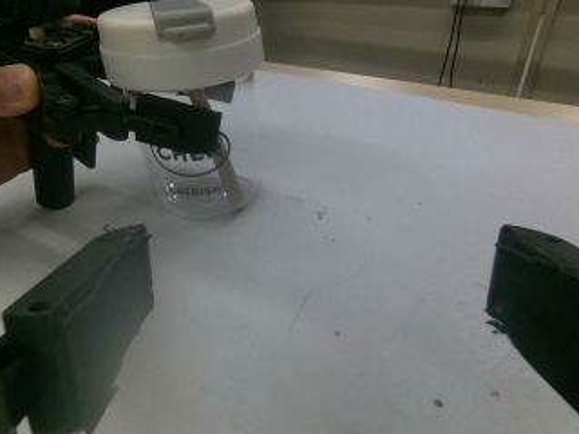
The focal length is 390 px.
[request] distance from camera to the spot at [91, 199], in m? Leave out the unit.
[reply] 0.270
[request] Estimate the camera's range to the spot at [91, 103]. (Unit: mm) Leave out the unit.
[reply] 180
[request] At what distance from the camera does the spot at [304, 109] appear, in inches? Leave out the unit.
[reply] 15.1
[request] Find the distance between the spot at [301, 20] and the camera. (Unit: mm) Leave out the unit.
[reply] 1528
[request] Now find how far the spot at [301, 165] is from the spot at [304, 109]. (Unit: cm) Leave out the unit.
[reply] 10.9
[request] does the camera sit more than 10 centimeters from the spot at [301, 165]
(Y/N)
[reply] Y
